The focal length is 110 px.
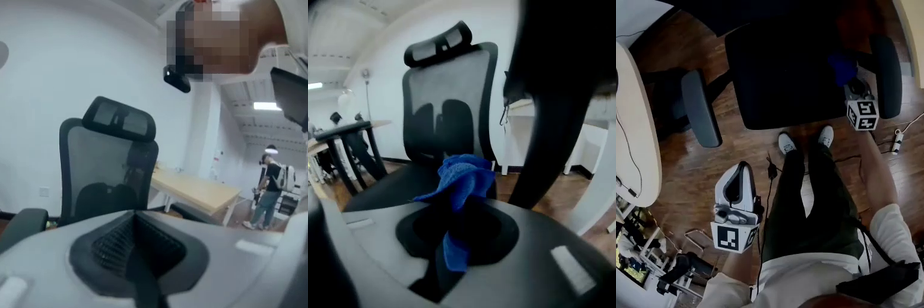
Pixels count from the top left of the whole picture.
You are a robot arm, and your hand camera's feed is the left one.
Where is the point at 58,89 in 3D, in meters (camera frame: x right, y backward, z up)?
(-0.670, -0.586, 0.491)

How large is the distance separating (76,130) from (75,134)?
14 mm

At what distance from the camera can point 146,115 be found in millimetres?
442

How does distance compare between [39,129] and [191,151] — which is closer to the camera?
[39,129]

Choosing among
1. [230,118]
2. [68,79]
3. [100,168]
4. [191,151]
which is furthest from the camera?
[230,118]

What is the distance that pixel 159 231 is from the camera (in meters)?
0.07

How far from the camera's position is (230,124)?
9.044ft

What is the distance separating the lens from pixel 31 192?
53.1cm

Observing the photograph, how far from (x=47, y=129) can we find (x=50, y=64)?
1.711 feet

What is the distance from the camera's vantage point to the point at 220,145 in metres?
2.44

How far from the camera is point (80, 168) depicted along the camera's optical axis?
0.34 m

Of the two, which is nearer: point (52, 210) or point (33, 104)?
point (33, 104)

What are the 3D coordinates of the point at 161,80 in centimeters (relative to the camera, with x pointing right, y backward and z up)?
(11.6, -120.7, 83.9)

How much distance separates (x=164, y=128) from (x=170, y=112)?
8.93 inches

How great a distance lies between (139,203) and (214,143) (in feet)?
5.38

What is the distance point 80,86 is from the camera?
696 millimetres

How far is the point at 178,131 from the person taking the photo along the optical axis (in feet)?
4.81
